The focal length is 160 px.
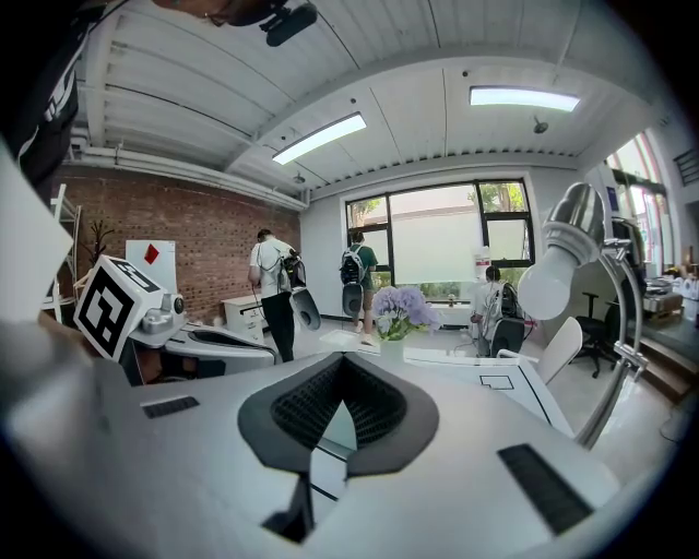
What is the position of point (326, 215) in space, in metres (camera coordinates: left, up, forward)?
(0.482, 1.293, 3.376)

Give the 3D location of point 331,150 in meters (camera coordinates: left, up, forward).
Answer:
(0.255, 1.872, 2.093)

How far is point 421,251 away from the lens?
2818 mm

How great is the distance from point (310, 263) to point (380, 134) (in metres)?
2.755

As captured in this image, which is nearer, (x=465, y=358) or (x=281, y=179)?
(x=465, y=358)

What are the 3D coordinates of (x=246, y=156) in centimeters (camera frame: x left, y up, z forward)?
(133.7, 156.5, 167.3)

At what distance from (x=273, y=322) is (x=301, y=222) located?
2822mm

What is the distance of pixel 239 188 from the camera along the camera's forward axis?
7.144 ft

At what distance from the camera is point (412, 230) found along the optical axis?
2860mm

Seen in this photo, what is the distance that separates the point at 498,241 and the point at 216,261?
14.921ft

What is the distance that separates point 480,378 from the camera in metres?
0.376

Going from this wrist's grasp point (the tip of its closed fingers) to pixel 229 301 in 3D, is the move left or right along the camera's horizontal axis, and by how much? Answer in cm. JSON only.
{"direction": "left", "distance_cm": 171.6}

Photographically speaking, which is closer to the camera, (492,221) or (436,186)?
(492,221)

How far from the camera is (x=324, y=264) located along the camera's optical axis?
3471 mm

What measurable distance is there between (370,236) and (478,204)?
6.729 feet

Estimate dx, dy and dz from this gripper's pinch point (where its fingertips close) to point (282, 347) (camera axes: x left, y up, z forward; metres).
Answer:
(0.646, -0.652, 1.383)

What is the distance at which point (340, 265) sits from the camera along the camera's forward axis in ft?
10.863

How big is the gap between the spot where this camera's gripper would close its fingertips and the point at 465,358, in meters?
0.647

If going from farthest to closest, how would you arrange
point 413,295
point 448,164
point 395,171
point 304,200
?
1. point 304,200
2. point 395,171
3. point 448,164
4. point 413,295

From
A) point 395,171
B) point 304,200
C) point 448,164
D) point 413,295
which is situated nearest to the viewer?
point 413,295

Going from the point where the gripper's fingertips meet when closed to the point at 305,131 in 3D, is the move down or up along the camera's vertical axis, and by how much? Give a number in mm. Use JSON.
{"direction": "up", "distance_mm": 1883}

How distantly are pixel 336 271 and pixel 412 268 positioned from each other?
4.832ft

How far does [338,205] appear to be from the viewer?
3.232m

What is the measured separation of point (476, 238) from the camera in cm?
235.8

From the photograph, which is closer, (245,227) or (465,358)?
(465,358)

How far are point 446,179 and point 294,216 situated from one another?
10.287 ft

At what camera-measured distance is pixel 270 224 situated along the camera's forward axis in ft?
9.726
